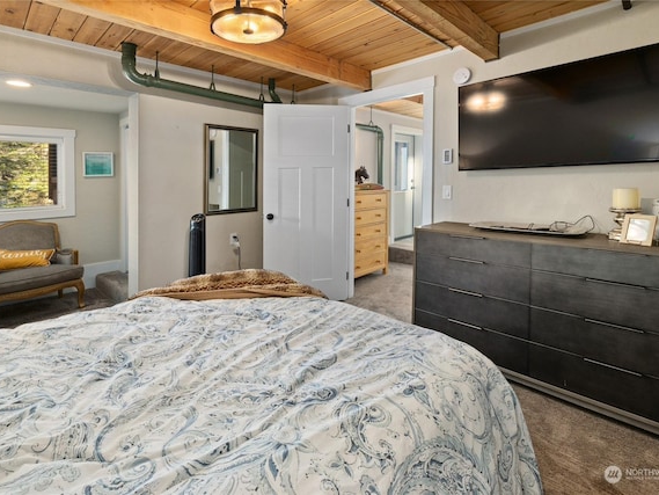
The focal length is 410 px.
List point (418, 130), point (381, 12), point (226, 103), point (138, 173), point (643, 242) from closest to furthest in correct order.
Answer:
1. point (643, 242)
2. point (381, 12)
3. point (138, 173)
4. point (226, 103)
5. point (418, 130)

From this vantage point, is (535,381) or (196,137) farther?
(196,137)

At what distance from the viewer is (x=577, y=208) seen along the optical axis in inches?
110

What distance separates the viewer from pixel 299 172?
417 centimetres

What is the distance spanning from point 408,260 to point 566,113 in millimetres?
3932

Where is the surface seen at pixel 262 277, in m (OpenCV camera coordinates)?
(-0.37, 0.17, 2.23)

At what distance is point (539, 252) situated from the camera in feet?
8.04

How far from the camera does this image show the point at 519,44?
3004mm

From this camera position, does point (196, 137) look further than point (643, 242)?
Yes

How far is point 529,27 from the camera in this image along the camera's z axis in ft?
9.60

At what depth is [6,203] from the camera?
4.55 m

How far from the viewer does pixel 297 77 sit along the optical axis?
4.22 metres

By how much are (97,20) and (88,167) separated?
2.73m

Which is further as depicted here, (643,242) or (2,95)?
(2,95)

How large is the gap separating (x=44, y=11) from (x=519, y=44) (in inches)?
128

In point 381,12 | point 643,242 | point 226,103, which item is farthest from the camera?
point 226,103

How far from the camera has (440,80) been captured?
3.49 metres

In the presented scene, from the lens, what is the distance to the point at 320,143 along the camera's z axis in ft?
13.8

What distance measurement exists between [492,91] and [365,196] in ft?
7.99

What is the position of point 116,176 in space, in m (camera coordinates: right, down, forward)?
(-2.79, -0.92, 5.28)

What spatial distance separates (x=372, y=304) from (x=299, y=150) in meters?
1.79

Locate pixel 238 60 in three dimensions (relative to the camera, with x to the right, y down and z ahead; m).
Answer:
(-0.83, -1.69, 3.68)

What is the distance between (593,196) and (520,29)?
1304 millimetres
